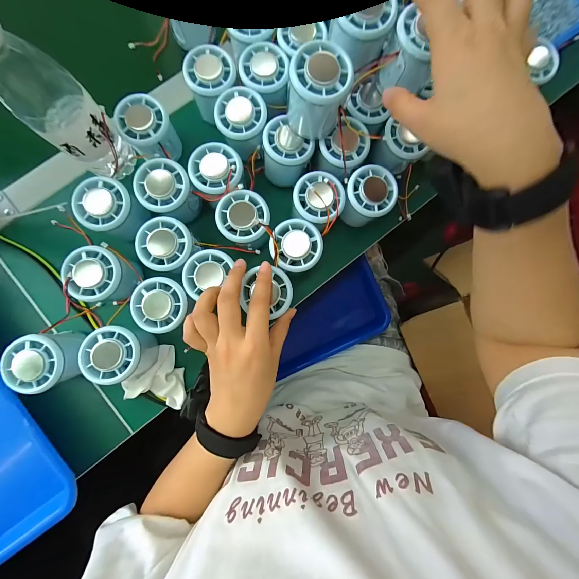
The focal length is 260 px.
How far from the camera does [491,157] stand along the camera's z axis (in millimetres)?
170

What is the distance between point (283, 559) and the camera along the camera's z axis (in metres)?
0.185

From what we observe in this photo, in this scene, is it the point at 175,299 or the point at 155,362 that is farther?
the point at 155,362

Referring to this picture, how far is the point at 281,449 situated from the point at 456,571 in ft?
0.545

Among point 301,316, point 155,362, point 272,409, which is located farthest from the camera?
point 301,316

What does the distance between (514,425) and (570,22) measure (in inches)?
22.21

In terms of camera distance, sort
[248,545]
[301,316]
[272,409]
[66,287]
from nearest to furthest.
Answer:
[248,545] < [66,287] < [272,409] < [301,316]

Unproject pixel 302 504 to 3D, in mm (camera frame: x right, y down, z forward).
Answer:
(11, 174, 211)

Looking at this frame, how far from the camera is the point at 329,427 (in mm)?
329

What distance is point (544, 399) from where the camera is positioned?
209 millimetres

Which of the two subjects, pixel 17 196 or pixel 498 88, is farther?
pixel 17 196

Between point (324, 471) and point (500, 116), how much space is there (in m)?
0.314

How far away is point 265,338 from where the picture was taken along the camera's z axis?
0.797ft

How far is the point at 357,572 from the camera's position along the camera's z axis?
0.166m

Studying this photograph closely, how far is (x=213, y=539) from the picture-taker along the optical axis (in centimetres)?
21.2

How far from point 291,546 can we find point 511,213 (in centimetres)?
29.8

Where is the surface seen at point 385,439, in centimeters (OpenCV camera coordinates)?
(9.7, 15.1, 26.2)

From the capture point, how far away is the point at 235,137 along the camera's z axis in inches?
11.28

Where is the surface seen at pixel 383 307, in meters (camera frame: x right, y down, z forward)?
(0.164, 0.031, 0.454)

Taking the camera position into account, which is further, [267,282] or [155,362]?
[155,362]

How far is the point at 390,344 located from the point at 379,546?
0.317 m

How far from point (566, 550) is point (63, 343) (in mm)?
416

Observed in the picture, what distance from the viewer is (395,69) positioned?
0.861 ft
